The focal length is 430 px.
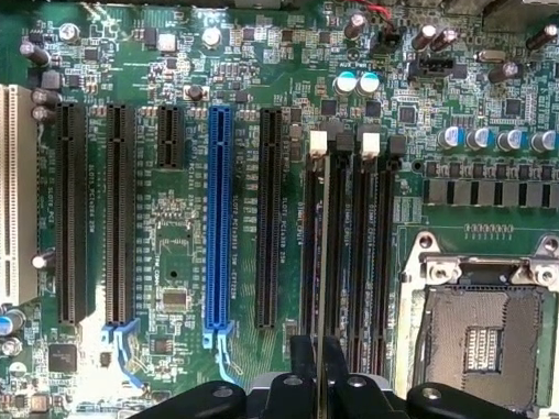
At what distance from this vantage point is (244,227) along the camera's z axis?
0.185m

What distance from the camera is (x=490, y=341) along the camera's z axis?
188mm

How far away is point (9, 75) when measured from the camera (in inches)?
7.04

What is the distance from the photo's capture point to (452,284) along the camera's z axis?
18.5cm

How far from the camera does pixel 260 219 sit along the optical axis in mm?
180

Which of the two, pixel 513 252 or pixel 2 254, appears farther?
pixel 513 252

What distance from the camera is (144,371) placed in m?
0.187

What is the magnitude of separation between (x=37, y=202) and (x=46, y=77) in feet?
0.170

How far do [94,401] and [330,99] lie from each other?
0.166 meters

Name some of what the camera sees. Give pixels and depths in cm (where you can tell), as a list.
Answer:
- motherboard [183,222]: 18.4 cm
- ram [322,311]

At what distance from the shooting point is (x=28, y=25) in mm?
178

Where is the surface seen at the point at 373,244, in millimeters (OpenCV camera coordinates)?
(40, 15, 185)

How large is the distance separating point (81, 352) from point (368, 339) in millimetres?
124

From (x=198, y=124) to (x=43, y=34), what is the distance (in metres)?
0.073

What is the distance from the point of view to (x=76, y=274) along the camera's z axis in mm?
177

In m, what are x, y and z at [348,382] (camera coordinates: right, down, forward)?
(0.018, 0.044, 0.109)
